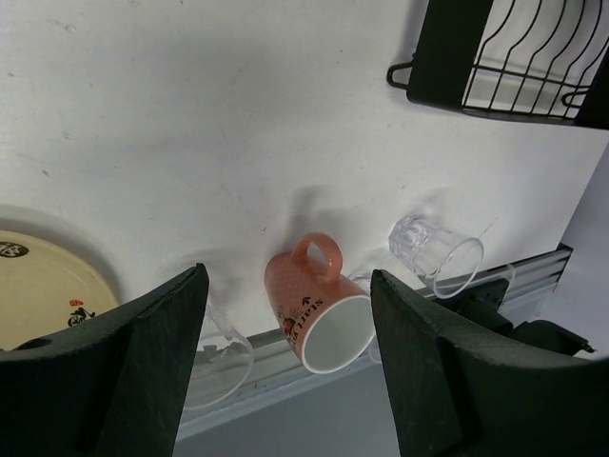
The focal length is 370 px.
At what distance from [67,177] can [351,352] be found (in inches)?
8.90

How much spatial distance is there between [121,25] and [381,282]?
187 mm

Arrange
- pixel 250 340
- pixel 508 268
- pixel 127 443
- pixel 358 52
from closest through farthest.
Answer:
pixel 127 443
pixel 358 52
pixel 250 340
pixel 508 268

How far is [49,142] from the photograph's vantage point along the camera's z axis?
201mm

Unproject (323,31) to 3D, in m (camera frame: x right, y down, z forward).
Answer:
(0.013, -0.134, 0.250)

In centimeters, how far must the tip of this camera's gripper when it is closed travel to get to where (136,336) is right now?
7.0

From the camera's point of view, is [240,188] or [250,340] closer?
[240,188]

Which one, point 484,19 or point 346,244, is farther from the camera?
point 346,244

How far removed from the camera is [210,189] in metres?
0.261

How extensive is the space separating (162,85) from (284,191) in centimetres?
11.6

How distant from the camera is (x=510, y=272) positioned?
1.840 feet

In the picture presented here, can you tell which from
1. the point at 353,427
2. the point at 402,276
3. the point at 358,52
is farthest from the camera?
the point at 353,427

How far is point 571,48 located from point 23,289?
514 mm

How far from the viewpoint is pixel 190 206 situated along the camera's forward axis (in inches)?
10.19

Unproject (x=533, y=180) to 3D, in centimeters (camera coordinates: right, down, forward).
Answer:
(29.8, -6.5, 47.8)

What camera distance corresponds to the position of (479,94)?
0.345 metres

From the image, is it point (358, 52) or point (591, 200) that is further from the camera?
point (591, 200)

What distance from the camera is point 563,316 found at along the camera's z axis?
681 millimetres

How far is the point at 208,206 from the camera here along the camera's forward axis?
10.46 inches

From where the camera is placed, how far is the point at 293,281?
0.279 meters

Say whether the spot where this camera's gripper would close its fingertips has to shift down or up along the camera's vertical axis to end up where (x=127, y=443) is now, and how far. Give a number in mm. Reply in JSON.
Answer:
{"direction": "down", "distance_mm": 31}

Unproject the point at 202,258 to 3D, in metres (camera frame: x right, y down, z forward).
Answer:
(-0.076, 0.021, 0.282)

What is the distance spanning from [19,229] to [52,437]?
0.640 ft

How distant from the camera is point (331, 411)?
0.473 m

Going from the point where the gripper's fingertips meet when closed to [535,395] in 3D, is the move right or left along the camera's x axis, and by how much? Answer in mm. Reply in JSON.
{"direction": "right", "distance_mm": 36}

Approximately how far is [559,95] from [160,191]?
42.4cm

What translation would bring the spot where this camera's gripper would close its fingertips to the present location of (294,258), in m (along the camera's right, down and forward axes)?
(-0.001, 0.004, 0.150)
